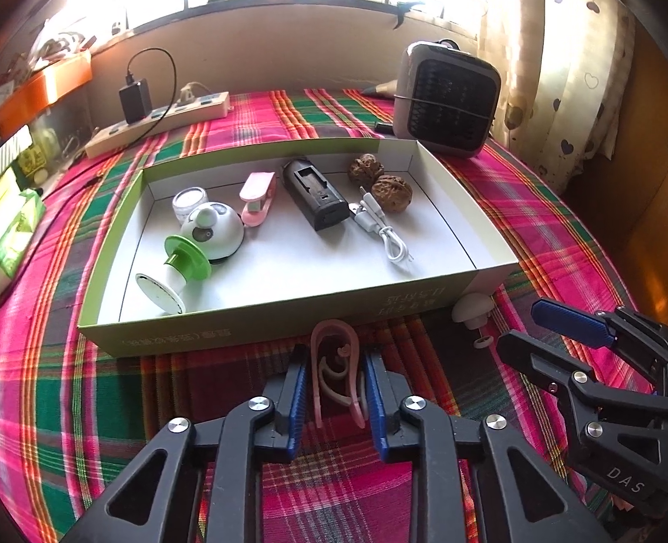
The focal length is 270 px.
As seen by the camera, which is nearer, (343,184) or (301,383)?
(301,383)

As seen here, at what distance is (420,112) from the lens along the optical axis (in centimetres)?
24.2

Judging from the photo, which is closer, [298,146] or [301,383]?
[301,383]

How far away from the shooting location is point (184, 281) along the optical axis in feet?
0.40

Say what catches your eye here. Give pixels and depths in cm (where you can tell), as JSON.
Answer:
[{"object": "shallow white box", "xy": [291, 314], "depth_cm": 11.1}, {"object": "grey fan heater", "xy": [448, 105], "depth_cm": 23.0}, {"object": "charger", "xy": [135, 100]}]

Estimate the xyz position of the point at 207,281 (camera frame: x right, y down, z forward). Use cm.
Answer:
(-7.5, 0.5, 14.7)

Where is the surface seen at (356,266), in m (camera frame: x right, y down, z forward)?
(0.014, -0.003, 0.163)

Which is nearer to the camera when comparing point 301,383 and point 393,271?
point 301,383

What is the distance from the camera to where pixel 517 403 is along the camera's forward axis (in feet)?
0.38

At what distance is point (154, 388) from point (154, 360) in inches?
0.60

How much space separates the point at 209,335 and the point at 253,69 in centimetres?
55.4

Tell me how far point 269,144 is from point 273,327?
0.14m

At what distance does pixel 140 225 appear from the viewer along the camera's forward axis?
0.17 m

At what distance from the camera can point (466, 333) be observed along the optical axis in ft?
0.46

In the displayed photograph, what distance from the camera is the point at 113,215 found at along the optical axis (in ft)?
0.60

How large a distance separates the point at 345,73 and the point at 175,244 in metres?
0.55

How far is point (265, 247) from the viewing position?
0.17 m

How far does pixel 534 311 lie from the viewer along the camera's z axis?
131 mm
